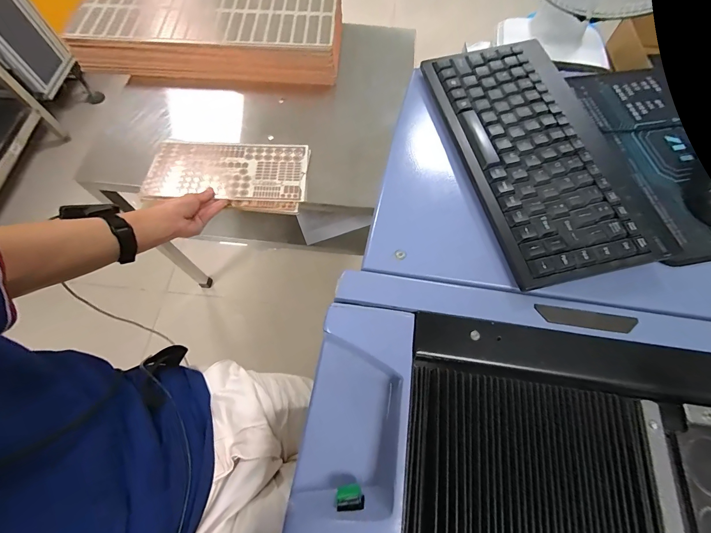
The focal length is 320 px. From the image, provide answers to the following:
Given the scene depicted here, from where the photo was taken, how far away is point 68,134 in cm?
147.5

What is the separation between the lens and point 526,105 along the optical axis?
0.348m

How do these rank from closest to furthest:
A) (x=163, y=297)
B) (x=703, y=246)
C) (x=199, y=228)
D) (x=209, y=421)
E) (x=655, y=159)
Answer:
(x=703, y=246), (x=655, y=159), (x=209, y=421), (x=199, y=228), (x=163, y=297)

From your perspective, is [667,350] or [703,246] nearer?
[667,350]

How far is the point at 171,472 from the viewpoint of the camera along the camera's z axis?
362 mm

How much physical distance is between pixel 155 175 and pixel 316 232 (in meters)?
0.378

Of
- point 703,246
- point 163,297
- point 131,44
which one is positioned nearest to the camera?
point 703,246

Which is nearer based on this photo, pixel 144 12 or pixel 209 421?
pixel 209 421

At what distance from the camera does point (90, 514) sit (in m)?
0.278

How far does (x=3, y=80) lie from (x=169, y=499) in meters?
1.739

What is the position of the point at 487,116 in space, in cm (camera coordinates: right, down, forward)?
(14.1, -16.0, 34.4)

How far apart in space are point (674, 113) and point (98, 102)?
220.8 cm

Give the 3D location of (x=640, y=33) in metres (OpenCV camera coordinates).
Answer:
(0.755, -0.618, 0.854)

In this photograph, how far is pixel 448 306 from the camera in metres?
0.282

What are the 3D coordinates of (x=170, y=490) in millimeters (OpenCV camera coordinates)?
(-204, 248, 356)

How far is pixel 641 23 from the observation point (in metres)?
0.842

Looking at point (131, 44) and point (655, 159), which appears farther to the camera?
point (131, 44)

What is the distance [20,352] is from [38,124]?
64.16 inches

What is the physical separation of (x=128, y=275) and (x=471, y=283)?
126.6cm

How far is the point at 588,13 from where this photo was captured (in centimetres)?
65.3

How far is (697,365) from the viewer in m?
0.267

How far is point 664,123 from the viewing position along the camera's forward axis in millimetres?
372

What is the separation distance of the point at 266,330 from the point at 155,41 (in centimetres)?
92.5
